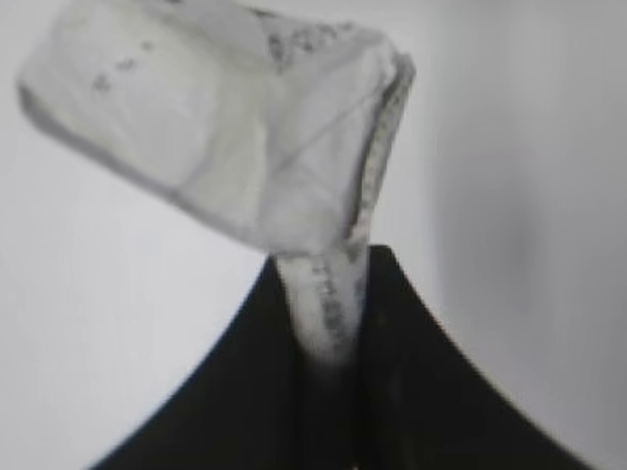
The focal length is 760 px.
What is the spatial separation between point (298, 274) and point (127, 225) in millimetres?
151

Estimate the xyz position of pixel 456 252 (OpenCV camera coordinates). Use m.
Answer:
(0.042, 0.005, 0.228)

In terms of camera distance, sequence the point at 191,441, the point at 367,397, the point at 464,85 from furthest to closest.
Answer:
the point at 464,85 > the point at 367,397 > the point at 191,441

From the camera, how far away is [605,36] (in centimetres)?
21.4

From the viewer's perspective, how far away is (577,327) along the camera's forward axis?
22.8cm

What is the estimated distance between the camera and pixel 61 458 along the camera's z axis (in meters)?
0.25

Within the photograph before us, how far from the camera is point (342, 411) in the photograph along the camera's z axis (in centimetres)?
10.5

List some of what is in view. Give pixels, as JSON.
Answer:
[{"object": "crumpled waste paper", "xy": [220, 125]}]

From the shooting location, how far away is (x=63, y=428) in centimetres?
24.5

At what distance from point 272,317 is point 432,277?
139 mm

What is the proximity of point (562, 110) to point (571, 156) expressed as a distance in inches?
0.55

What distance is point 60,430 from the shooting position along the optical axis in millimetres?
245

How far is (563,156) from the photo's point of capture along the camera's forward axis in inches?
8.69

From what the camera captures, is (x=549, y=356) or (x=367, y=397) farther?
(x=549, y=356)

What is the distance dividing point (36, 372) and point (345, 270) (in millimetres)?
177

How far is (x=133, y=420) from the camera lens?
0.795 feet

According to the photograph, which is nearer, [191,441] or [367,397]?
[191,441]

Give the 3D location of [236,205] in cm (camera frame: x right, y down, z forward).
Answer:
(-0.9, -0.3, 8.8)
